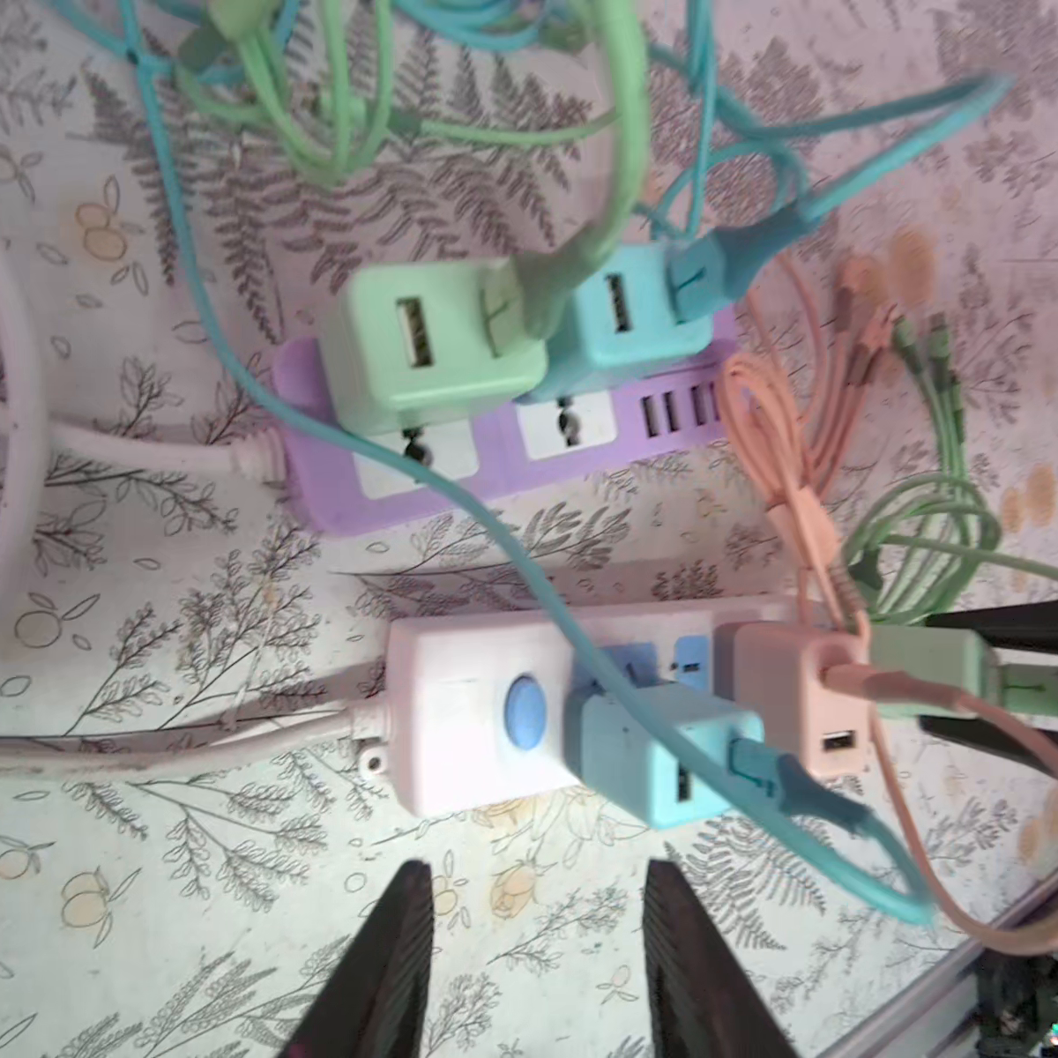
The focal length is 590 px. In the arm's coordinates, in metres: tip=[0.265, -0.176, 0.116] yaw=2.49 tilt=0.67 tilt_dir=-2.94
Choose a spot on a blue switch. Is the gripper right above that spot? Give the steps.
Blue switch: at (525, 711)
Going straight down, the gripper lands at: (397, 755)
Error right in the image ≈ 0.036 m
Error up in the image ≈ 0.009 m
Image right, in the arm's axes = (cos(yaw), sin(yaw)) = (cos(2.49), sin(2.49)) = (-0.795, 0.606)
Image up, in the arm's axes = (-sin(yaw), cos(yaw)) = (-0.606, -0.795)
Move = error right · image right + error up · image up = 0.036 · (-0.795, 0.606) + 0.009 · (-0.606, -0.795) = (-0.034, 0.015) m
Target = tip + move = (0.265, -0.176) + (-0.034, 0.015) = (0.231, -0.161) m
Length of the move = √((-0.034)² + 0.015²) = 0.037 m
Lined up (within 0.02 m)? 0.037 ≥ 0.02, so no
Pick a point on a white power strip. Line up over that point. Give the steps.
White power strip: at (461, 724)
Going straight down, the gripper lands at: (397, 755)
Error right in the image ≈ 0.017 m
Error up in the image ≈ 0.007 m
Image right, in the arm's axes = (cos(yaw), sin(yaw)) = (cos(2.49), sin(2.49)) = (-0.795, 0.606)
Image up, in the arm's axes = (-sin(yaw), cos(yaw)) = (-0.606, -0.795)
Move = error right · image right + error up · image up = 0.017 · (-0.795, 0.606) + 0.007 · (-0.606, -0.795) = (-0.018, 0.005) m
Target = tip + move = (0.265, -0.176) + (-0.018, 0.005) = (0.247, -0.171) m
Length of the move = √((-0.018)² + 0.005²) = 0.019 m
Already lined up (within 0.02 m)? 0.019 < 0.02, so yes
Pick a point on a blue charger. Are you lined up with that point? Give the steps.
Blue charger: at (655, 750)
Going straight down, the gripper lands at: (397, 755)
Error right in the image ≈ 0.052 m
Error up in the image ≈ 0.006 m
Image right, in the arm's axes = (cos(yaw), sin(yaw)) = (cos(2.49), sin(2.49)) = (-0.795, 0.606)
Image up, in the arm's axes = (-sin(yaw), cos(yaw)) = (-0.606, -0.795)
Move = error right · image right + error up · image up = 0.052 · (-0.795, 0.606) + 0.006 · (-0.606, -0.795) = (-0.045, 0.027) m
Target = tip + move = (0.265, -0.176) + (-0.045, 0.027) = (0.220, -0.149) m
Length of the move = √((-0.045)² + 0.027²) = 0.052 m
Lined up (within 0.02 m)? 0.052 ≥ 0.02, so no
